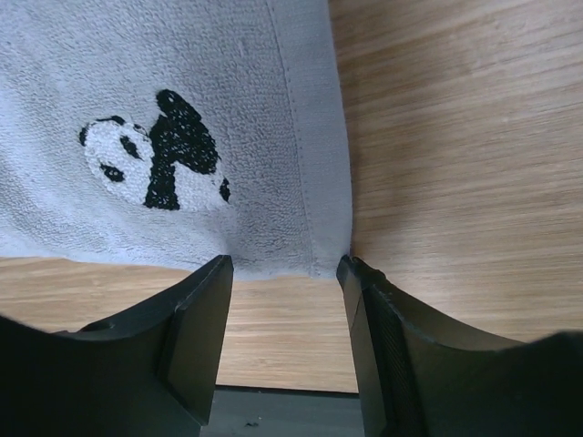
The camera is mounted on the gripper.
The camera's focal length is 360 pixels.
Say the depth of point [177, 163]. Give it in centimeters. 13.6cm.
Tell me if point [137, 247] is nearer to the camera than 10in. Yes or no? yes
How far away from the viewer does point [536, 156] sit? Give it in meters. About 0.106m from the camera.
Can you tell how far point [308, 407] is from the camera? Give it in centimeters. Its depth is about 24.1cm.
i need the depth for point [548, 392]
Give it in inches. The camera is 1.4in from point [548, 392].
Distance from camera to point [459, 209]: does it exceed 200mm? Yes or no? no
